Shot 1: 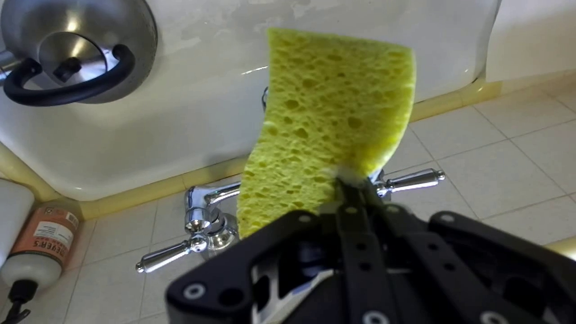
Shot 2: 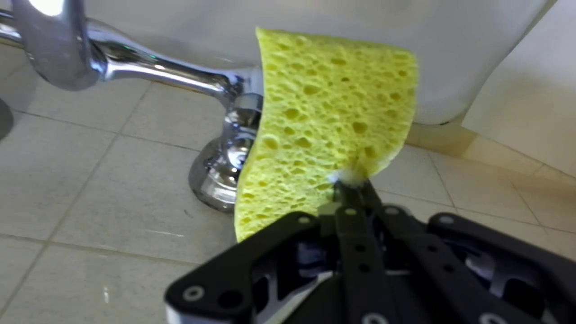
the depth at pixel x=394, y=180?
That's 34.4cm.
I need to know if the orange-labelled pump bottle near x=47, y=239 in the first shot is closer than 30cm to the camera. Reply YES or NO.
NO
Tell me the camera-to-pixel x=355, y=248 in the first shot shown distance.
9.7cm or so.
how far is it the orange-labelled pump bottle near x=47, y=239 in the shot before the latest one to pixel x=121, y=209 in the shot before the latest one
Around 10.9cm, point to point.
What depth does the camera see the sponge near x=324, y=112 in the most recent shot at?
I'd estimate 13.6cm.
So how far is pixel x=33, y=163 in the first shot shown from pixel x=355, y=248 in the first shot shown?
Best guess: 58.4cm.
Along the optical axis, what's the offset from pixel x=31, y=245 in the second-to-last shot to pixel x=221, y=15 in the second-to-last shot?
Estimated 8.7cm.
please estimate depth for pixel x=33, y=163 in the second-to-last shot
Close to 50.8cm.
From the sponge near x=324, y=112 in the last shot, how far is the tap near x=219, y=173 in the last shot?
Straight line: 13.7cm.
